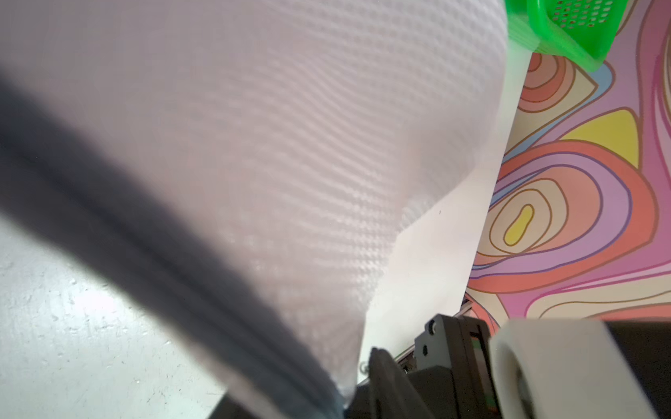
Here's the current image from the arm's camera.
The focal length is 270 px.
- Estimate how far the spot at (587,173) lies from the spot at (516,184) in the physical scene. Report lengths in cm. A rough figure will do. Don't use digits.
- Eleven centimetres
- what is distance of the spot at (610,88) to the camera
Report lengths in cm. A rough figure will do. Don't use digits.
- Fifty centimetres
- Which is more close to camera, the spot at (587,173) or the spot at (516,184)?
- The spot at (587,173)
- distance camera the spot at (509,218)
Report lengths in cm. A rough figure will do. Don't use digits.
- Sixty-three centimetres
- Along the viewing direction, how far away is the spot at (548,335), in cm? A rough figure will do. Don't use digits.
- Seven centimetres
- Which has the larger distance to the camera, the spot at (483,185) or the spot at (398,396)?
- The spot at (483,185)
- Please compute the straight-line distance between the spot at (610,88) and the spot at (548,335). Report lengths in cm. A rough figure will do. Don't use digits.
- Sixty-four centimetres
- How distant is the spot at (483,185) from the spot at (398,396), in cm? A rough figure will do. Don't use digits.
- Fifty-three centimetres
